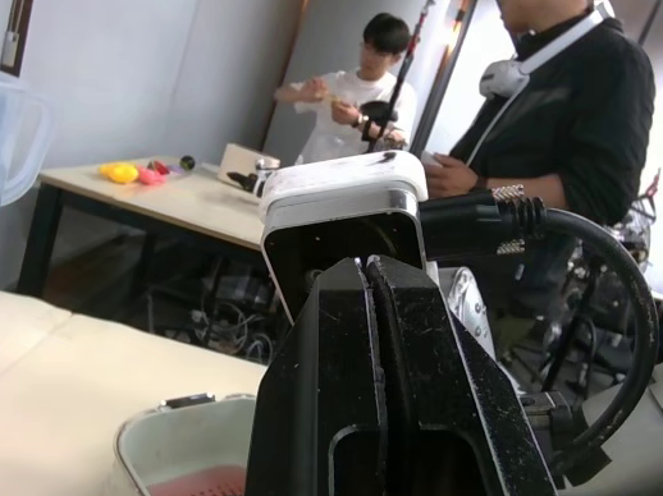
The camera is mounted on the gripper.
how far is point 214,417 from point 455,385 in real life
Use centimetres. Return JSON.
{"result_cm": 37.3}

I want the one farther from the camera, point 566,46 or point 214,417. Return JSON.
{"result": "point 566,46"}

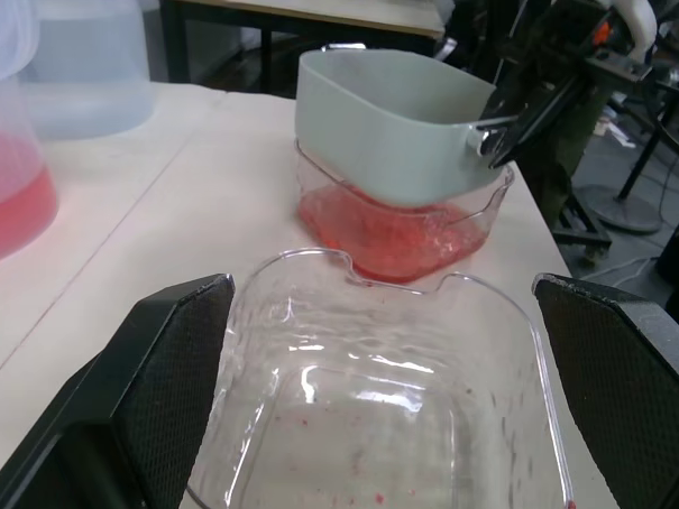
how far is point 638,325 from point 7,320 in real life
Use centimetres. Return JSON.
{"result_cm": 34.4}

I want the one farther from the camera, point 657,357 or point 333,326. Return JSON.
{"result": "point 333,326"}

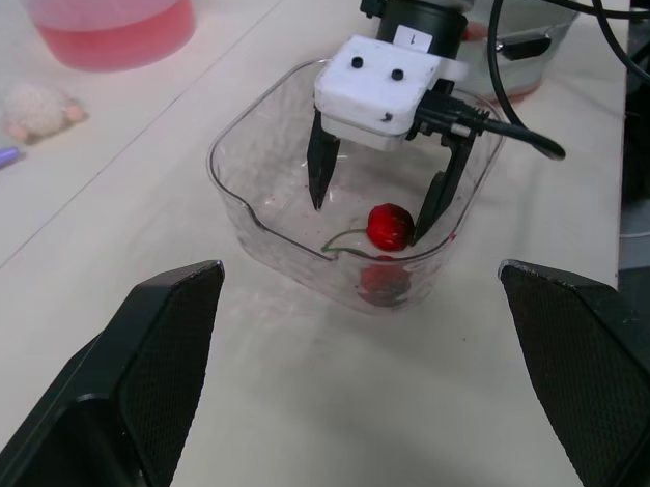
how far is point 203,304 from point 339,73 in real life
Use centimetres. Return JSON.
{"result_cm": 13.1}

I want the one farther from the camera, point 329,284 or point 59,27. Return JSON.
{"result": "point 59,27"}

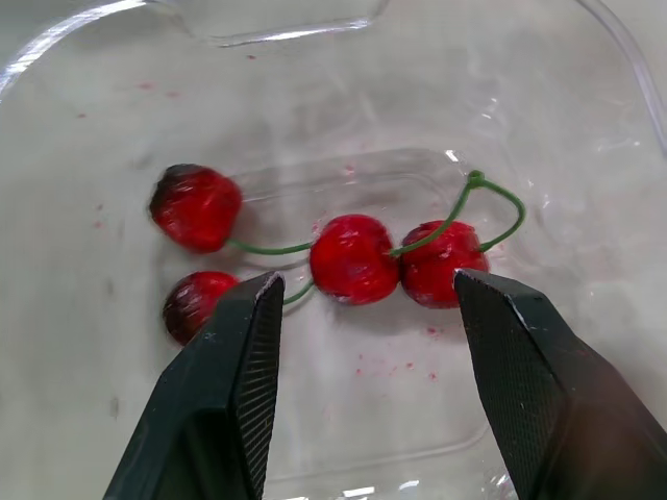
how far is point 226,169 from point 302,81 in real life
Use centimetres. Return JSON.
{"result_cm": 5.0}

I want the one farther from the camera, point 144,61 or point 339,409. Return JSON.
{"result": "point 144,61"}

